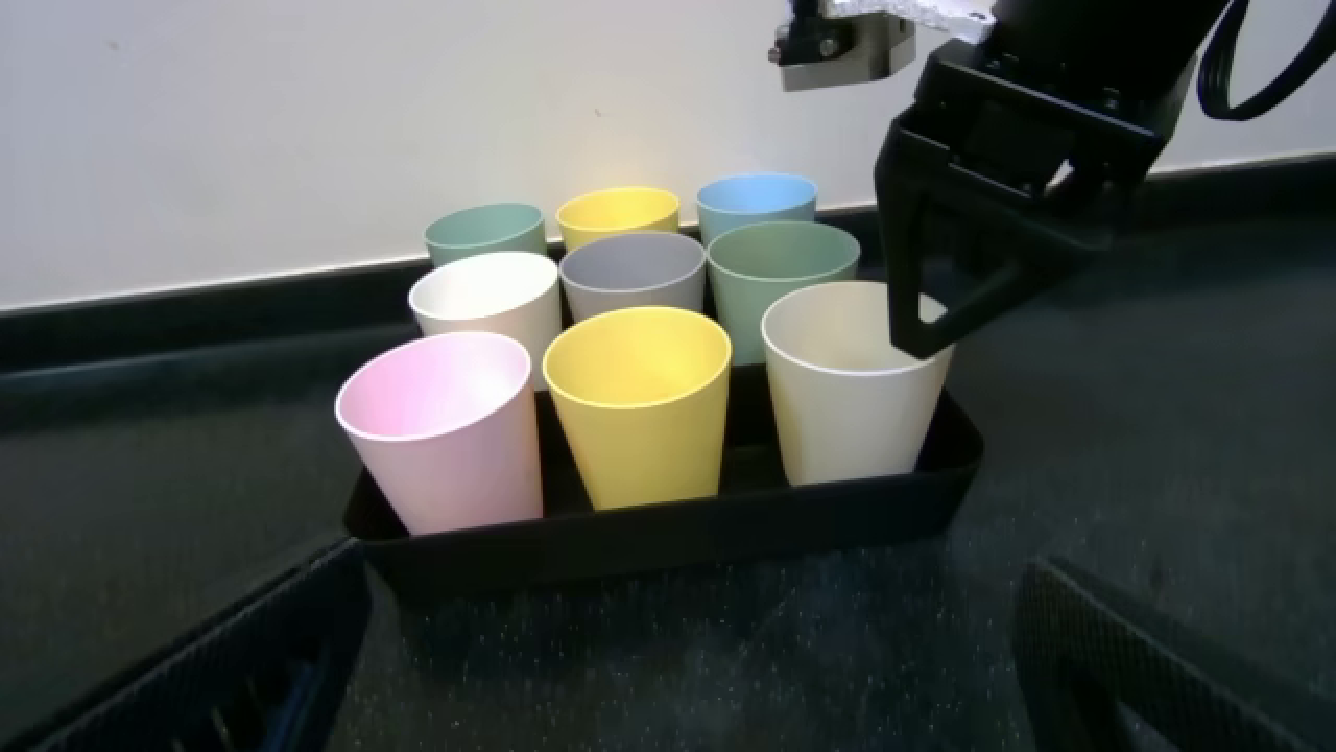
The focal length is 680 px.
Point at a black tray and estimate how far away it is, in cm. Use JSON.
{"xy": [669, 531], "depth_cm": 26.7}
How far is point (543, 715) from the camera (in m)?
0.238
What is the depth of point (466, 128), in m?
0.445
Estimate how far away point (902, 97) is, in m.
0.465
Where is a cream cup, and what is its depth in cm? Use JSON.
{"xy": [846, 397], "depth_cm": 25.5}
